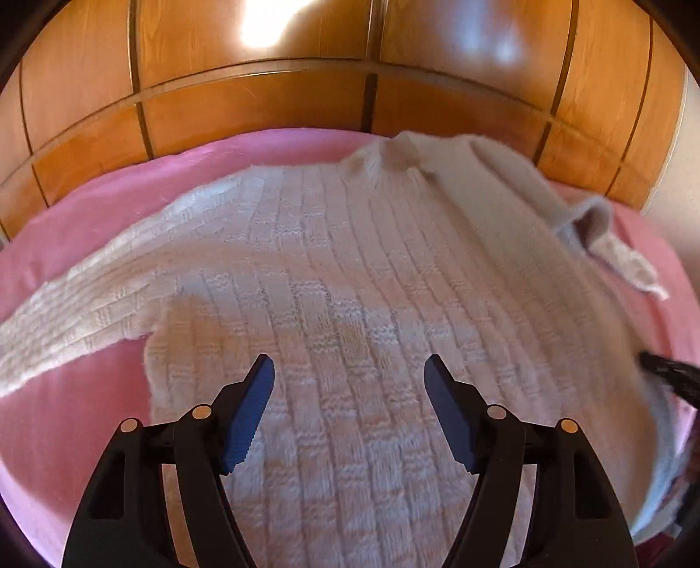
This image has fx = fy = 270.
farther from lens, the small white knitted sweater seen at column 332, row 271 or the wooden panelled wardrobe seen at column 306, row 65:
wooden panelled wardrobe
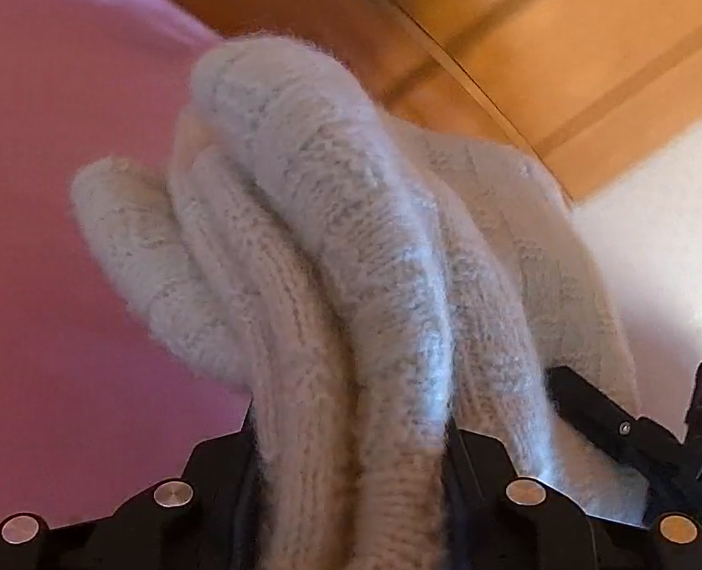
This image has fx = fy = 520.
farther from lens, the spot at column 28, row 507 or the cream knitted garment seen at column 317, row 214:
spot at column 28, row 507
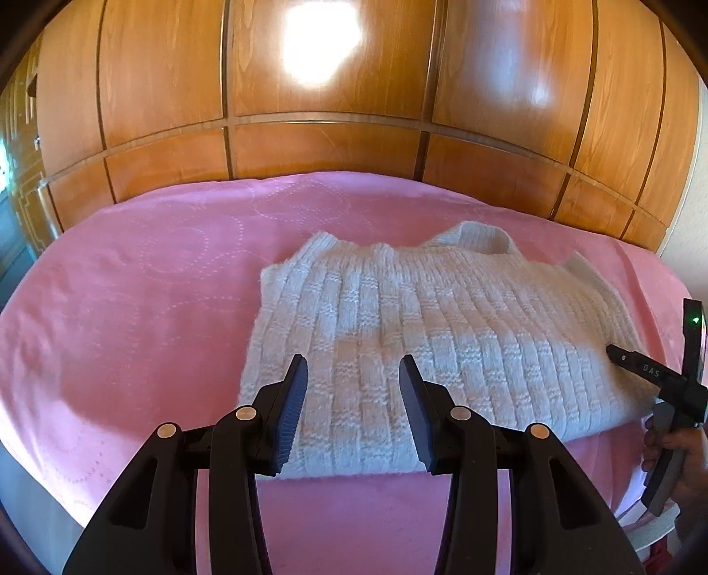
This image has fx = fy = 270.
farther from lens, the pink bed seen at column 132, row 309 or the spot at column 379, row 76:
spot at column 379, row 76
